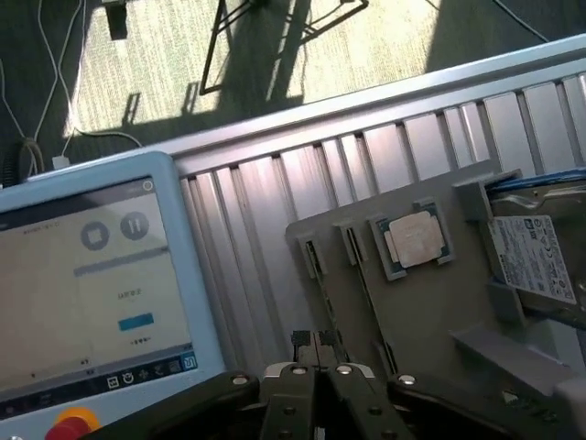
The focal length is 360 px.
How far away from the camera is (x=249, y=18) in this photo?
1.159 meters

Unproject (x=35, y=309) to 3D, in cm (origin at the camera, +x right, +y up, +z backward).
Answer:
(-21.2, -7.0, -29.4)

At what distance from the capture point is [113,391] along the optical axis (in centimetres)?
28.6

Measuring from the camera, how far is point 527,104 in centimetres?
33.7

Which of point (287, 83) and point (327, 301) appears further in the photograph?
point (287, 83)

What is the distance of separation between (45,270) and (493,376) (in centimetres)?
40.2

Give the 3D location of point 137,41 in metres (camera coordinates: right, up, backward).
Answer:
(-0.499, 0.591, -1.154)

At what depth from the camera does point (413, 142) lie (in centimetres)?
33.4

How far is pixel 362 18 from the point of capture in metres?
1.167

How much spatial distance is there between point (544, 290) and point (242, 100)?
41.67 inches

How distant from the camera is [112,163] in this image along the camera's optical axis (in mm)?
294

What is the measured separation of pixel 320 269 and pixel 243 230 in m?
0.078

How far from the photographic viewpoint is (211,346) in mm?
289

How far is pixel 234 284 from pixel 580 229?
257 millimetres

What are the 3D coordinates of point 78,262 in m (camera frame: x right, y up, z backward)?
(-0.176, -0.031, -0.295)

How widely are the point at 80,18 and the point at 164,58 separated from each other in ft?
1.000

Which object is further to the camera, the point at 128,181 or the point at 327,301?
the point at 327,301

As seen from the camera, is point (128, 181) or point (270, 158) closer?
point (128, 181)

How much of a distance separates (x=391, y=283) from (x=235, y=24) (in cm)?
112.2

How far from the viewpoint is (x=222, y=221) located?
12.93 inches

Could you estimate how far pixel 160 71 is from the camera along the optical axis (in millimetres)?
1155
